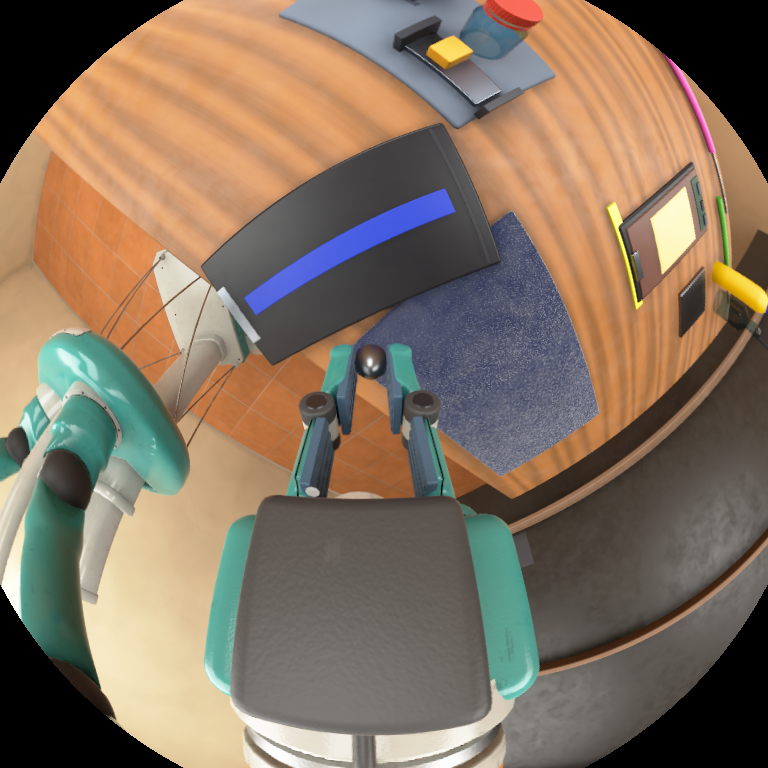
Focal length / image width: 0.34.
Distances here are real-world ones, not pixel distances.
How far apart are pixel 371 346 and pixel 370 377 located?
0.058 ft

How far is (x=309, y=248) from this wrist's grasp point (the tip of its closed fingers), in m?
0.174

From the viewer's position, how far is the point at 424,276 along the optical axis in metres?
0.247

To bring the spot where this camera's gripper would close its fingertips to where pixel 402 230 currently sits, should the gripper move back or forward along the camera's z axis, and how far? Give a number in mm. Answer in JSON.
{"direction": "forward", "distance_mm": 81}

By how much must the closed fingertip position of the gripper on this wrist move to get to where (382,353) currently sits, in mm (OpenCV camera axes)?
(6, -13, 2)

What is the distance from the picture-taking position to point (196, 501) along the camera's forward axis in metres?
1.158

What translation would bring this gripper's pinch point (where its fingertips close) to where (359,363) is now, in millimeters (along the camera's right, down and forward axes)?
(-6, -8, -1)

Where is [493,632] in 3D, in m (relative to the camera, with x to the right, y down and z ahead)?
(0.021, 0.047, 0.030)

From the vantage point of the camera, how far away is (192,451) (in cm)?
131.9

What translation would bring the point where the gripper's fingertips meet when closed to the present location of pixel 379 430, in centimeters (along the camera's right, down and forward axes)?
(-2.0, 28.0, 140.4)

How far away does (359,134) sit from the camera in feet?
0.543

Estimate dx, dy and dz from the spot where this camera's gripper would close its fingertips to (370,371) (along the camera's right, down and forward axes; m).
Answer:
(0.000, -0.003, -0.004)

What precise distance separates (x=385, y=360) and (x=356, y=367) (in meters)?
0.016

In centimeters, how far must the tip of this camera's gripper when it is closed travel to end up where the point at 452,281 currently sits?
18.0

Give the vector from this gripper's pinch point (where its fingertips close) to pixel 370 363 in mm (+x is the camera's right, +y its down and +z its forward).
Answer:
(0, -7, -4)

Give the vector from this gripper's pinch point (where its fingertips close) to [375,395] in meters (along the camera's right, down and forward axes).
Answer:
(-0.005, 0.019, 0.228)

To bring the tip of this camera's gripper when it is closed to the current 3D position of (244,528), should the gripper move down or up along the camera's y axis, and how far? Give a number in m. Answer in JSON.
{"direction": "down", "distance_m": 0.036}

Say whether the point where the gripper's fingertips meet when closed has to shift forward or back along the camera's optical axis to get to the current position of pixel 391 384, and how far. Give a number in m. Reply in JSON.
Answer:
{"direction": "back", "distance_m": 0.020}

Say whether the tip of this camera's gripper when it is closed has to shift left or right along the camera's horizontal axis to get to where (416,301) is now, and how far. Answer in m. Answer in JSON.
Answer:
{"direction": "right", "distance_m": 0.042}

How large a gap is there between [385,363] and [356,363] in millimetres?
15
